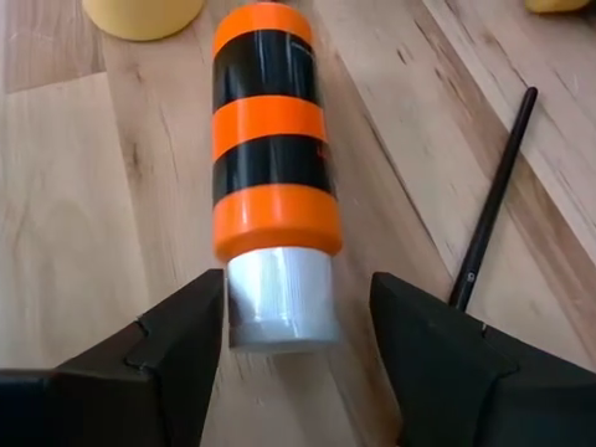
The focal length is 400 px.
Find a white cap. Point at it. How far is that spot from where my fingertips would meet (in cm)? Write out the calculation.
Where the fingertips would meet: pixel (301, 297), depth: about 11.0 cm
White cap: pixel (282, 320), depth: about 8.7 cm
Ahead = object depth - fingertip depth = 8.7 - 11.0 = -2.3 cm
Right of the fingertips: about -0.6 cm
Down from the fingertips: about 0.1 cm
Straight-line distance = sqrt(ahead^2 + right^2 + down^2) = sqrt((-2.3)^2 + (-0.6)^2 + 0.1^2) = 2.4 cm
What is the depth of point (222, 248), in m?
0.097
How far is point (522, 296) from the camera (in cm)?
11.9
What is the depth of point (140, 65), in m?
0.155
